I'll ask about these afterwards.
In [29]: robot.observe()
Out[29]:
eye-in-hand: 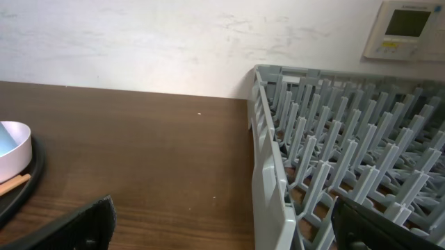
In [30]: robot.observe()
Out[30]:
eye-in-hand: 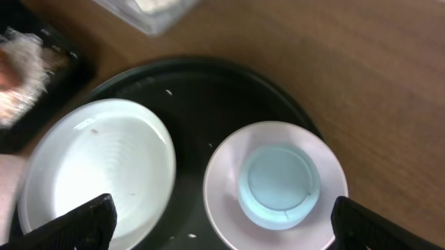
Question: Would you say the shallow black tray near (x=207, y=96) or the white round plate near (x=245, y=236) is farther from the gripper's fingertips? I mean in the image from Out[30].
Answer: the shallow black tray

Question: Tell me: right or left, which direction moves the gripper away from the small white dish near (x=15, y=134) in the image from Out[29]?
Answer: right

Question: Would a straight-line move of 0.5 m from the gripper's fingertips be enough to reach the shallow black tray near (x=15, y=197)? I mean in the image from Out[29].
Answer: yes

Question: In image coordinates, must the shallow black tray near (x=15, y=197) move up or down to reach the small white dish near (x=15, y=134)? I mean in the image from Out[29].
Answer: up

